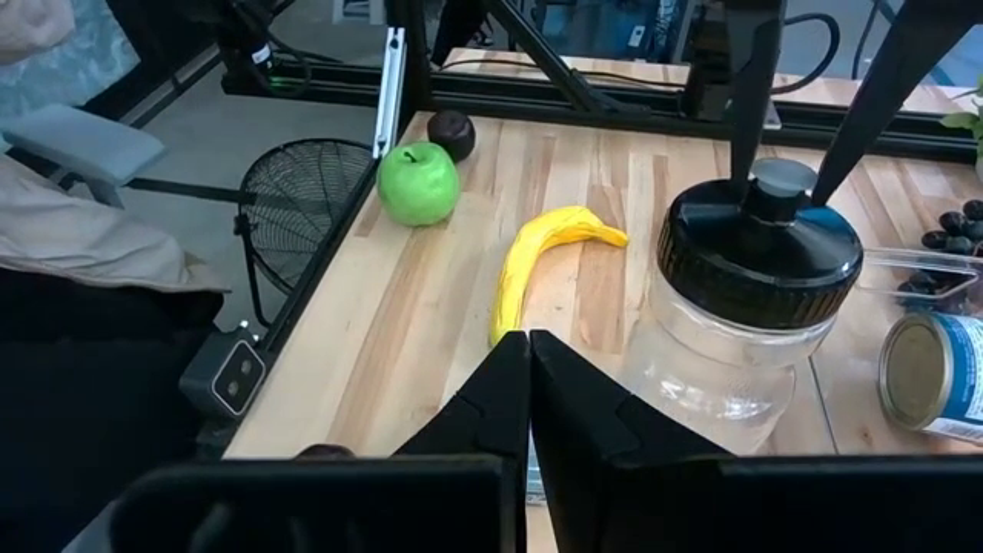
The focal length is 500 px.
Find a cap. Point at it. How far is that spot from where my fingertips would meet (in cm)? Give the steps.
Where the fingertips would meet: pixel (537, 358), depth ≈ 10.9 cm
Cap: pixel (759, 252), depth ≈ 16.1 cm
Forward = object depth − fingertip depth = 16.1 − 10.9 = 5.2 cm
Right of the fingertips ≈ 7.7 cm
Down from the fingertips ≈ -2.5 cm
Total distance = √(forward² + right² + down²) = √(5.2² + 7.7² + (-2.5)²) = 9.6 cm
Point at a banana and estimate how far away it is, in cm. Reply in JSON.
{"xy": [564, 225], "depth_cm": 46.3}
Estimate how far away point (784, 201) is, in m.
0.160
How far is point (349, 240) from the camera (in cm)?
49.4
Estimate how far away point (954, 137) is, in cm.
56.6
